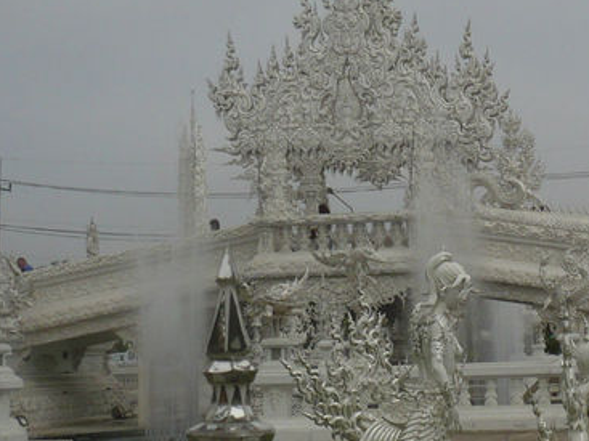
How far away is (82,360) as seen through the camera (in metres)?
26.6

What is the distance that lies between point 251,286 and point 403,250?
2.76 metres

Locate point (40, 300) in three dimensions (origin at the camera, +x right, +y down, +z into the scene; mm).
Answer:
(-4529, 1425, 23182)

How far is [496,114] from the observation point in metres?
22.3

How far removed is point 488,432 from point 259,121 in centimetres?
896

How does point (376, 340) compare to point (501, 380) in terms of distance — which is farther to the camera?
point (501, 380)

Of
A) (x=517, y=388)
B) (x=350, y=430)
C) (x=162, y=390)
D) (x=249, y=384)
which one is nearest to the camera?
(x=249, y=384)

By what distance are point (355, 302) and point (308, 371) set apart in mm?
12166

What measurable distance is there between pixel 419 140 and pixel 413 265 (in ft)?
7.56

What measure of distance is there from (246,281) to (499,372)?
19.9 ft

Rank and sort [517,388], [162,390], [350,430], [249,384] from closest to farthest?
[249,384], [350,430], [517,388], [162,390]

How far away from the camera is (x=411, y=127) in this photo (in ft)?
72.2

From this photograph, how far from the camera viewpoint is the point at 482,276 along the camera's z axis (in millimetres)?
21602

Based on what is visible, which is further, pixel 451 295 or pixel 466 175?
pixel 466 175

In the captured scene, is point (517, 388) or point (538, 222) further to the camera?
point (538, 222)

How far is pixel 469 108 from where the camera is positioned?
73.0 ft

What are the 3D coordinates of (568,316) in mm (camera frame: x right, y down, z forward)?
(1904, 677, 8431)

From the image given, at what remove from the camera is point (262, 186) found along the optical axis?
73.7ft

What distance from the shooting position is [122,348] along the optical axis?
94.1 feet

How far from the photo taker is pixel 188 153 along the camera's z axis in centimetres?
2388

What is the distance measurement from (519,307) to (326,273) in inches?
181

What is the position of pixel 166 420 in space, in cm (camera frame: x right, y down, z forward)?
(-209, 332, 2116)

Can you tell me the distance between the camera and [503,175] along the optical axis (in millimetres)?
22463
